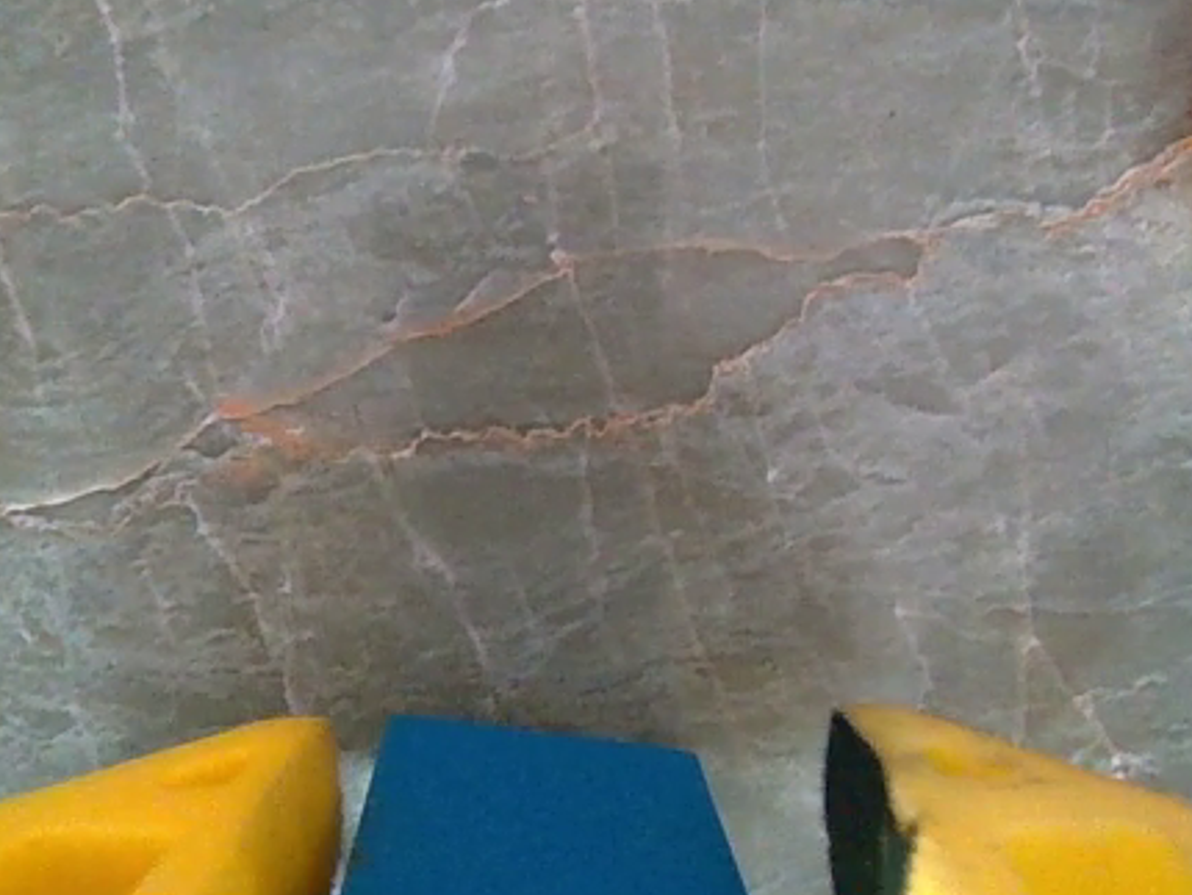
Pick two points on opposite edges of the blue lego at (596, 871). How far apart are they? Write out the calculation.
Physical size ~ 3.1 cm
Edge pixels: (347, 871), (735, 871)
Size in the image = 735 - 347 = 388 px
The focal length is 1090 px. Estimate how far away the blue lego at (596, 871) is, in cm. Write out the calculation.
Depth = focal length * physical size / size in the image = 1090 * 3.1 / 388 = 8.7 cm
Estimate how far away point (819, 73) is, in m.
0.111
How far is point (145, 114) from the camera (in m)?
0.108
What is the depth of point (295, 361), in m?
0.111
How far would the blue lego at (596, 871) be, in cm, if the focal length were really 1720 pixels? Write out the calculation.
Depth = focal length * physical size / size in the image = 1720 * 3.1 / 388 = 13.7 cm
